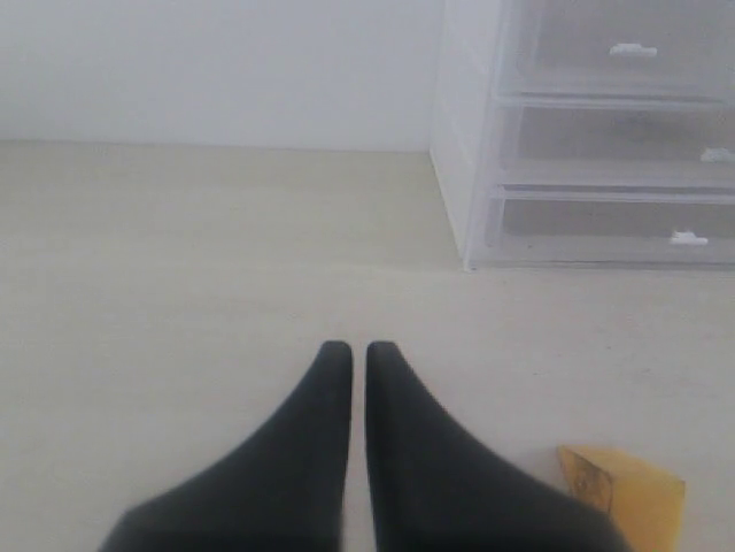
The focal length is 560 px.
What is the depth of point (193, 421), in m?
0.34
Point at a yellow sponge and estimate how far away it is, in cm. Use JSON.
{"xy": [634, 491], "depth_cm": 26.2}
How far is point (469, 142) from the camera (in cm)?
46.3
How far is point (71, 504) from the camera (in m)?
0.29
